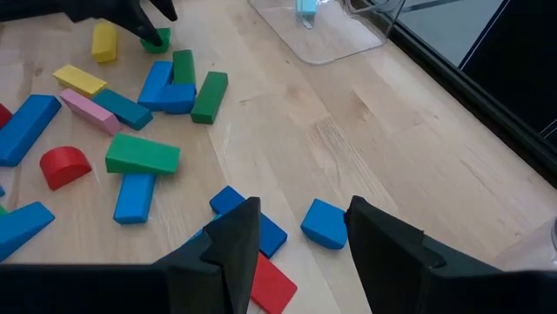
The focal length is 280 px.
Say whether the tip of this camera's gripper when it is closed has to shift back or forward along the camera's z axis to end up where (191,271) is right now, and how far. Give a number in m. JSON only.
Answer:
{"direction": "back", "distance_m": 0.067}

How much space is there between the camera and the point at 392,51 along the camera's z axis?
408 mm

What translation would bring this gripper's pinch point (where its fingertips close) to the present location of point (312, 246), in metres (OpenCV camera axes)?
(0.017, 0.056, 0.134)

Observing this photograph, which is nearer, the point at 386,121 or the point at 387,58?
the point at 386,121

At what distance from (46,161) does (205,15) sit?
323 mm

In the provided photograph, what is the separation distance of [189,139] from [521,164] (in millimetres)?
358

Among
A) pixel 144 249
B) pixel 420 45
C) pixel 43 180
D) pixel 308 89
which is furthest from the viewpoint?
pixel 420 45

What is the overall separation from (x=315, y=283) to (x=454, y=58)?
7.107 ft

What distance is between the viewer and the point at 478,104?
0.33 metres

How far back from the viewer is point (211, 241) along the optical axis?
0.224 feet

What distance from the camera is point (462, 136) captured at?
318mm

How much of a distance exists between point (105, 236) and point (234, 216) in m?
0.22

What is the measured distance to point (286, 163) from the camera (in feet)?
0.96

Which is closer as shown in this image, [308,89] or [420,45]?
[308,89]

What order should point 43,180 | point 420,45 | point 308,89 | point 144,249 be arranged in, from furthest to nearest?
point 420,45 > point 308,89 > point 43,180 > point 144,249

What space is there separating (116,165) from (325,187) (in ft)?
0.64

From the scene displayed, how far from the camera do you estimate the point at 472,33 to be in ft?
6.79

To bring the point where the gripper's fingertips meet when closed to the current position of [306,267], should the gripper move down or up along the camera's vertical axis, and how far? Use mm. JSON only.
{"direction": "down", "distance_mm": 71}

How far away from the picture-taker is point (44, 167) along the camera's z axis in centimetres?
26.3

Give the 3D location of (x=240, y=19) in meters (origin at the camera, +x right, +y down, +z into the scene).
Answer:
(-0.064, -0.225, 0.451)

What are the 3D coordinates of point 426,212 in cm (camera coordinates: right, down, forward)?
(13.7, 5.0, 26.3)

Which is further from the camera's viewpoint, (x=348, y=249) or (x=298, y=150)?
(x=298, y=150)

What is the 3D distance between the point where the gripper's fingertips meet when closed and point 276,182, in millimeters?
170

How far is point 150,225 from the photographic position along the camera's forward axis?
0.25m

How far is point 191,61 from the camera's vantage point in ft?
1.19

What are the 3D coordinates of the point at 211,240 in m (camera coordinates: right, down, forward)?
(-0.017, 0.020, 0.069)

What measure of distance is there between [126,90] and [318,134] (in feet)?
0.81
